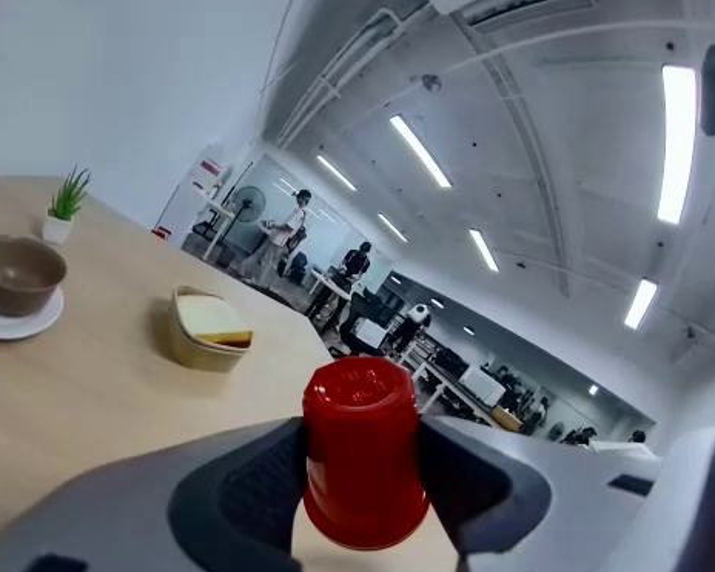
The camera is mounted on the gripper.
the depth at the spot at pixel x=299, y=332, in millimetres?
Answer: 719 mm
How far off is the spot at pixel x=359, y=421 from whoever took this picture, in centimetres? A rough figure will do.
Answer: 7 cm
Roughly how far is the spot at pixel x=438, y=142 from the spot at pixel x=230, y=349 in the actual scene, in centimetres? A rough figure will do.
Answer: 406 cm
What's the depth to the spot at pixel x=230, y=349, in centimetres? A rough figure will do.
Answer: 30 cm
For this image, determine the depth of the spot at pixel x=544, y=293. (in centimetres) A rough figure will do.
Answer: 387 cm
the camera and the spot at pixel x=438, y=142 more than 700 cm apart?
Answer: nope
